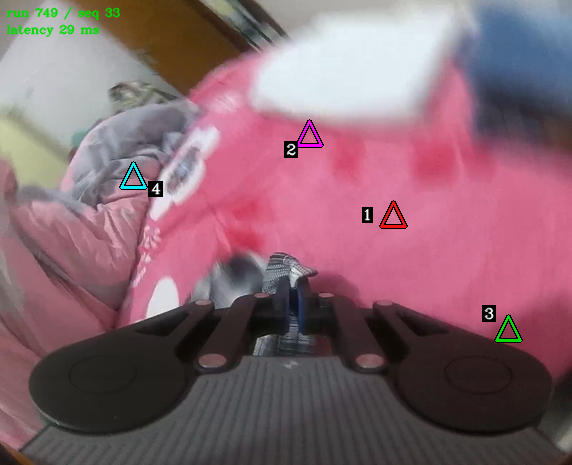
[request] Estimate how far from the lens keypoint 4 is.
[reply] Roughly 55.4 cm from the viewpoint.
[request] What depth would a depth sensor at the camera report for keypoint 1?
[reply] It's roughly 17.3 cm from the lens.
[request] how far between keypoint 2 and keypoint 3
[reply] Just about 26.2 cm.
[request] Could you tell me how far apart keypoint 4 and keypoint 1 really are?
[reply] 60.0 cm or so.
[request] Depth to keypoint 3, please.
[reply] It's roughly 9.4 cm from the lens.
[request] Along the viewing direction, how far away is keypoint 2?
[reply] Looks like 28.5 cm.
